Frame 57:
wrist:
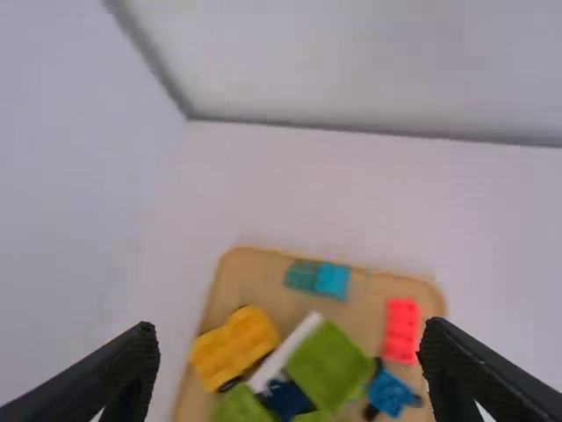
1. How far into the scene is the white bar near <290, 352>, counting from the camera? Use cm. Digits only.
34.1
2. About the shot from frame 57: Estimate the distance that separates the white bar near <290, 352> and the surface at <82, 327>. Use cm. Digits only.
25.3
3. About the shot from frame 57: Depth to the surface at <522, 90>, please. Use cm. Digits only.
38.3
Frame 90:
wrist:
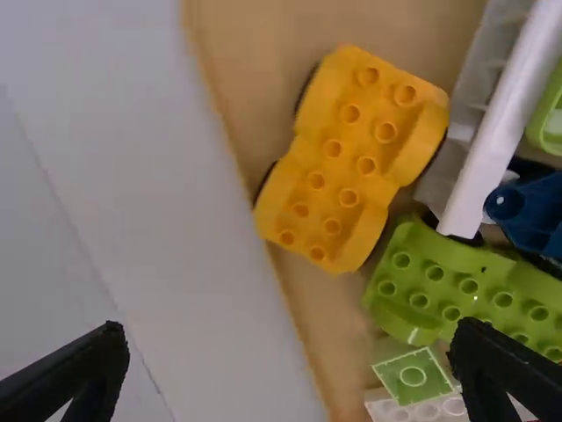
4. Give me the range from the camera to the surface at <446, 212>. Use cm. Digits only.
13.0
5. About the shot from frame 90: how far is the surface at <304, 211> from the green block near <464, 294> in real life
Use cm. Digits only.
8.2
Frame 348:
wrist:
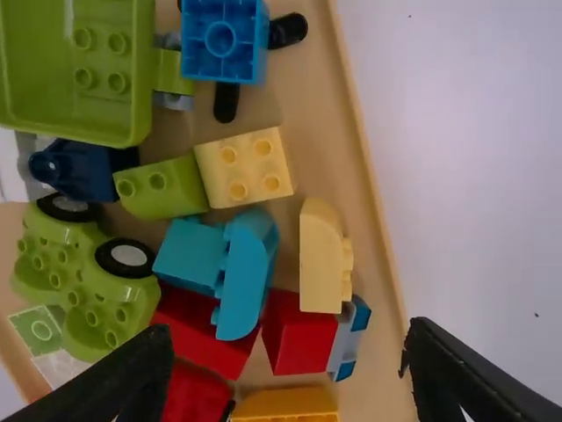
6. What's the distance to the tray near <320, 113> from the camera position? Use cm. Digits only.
16.4
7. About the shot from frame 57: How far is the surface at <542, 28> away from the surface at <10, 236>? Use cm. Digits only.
53.2
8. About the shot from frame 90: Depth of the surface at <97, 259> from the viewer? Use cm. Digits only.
23.8
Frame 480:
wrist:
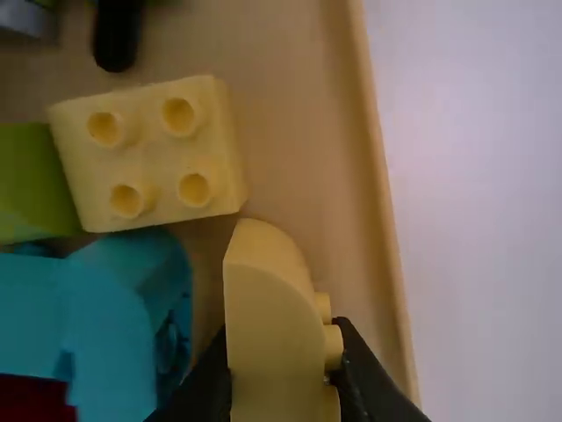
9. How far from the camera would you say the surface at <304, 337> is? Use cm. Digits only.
7.1
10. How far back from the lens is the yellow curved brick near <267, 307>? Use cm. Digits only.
7.0
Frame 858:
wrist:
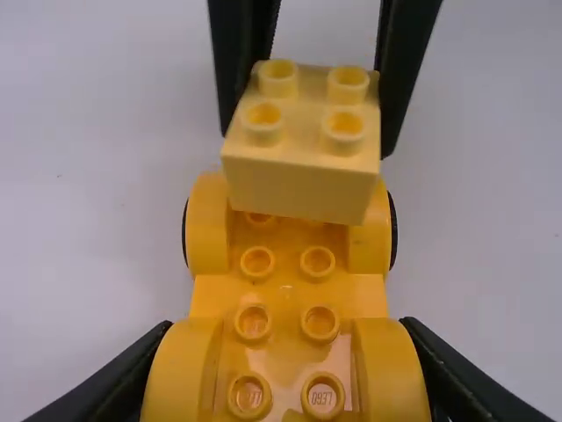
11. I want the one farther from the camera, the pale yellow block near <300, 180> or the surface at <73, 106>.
surface at <73, 106>
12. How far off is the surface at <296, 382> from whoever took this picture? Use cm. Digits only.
8.0
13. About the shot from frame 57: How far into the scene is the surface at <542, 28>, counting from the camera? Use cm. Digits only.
31.8
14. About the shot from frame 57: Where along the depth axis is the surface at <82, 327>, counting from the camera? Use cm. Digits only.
40.2
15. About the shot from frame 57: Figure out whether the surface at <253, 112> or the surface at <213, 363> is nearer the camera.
surface at <213, 363>
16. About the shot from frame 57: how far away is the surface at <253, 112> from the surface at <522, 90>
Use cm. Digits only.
35.5
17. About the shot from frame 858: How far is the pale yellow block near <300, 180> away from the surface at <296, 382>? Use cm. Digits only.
4.7
